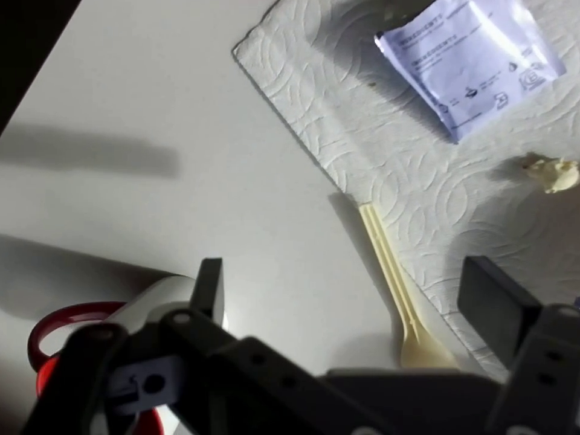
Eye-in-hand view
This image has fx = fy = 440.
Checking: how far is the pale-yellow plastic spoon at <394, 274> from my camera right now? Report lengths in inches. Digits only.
11.4
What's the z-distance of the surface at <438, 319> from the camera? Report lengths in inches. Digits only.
11.6
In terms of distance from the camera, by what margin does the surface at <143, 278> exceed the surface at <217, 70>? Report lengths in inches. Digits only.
3.1
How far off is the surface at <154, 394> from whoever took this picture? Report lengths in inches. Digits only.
4.4
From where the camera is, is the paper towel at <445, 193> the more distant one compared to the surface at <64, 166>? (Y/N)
N.
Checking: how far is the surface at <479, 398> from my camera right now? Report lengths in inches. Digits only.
3.6
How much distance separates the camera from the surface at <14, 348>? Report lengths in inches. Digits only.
17.0
